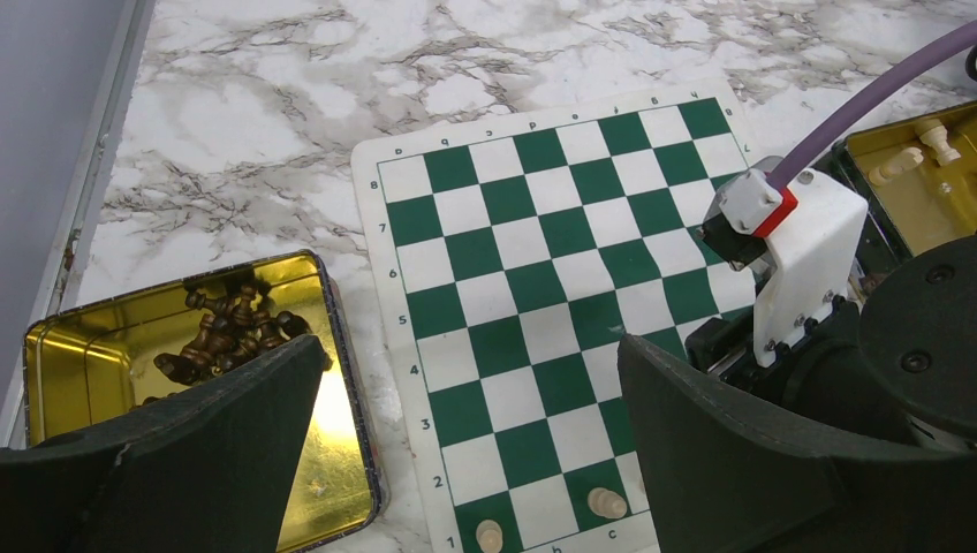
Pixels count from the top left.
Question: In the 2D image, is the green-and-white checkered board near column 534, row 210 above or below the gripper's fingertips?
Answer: The green-and-white checkered board near column 534, row 210 appears above the gripper's fingertips in the 2D image.

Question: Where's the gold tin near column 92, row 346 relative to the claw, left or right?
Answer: Left!

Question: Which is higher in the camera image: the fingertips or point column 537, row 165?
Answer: Point column 537, row 165 is higher in the camera image.

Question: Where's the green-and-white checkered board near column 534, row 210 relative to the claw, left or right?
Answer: Right!

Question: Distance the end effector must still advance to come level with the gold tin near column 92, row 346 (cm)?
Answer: 9.5 centimeters ahead.

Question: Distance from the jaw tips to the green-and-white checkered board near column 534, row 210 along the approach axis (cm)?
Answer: Looks like 21.1 centimeters.

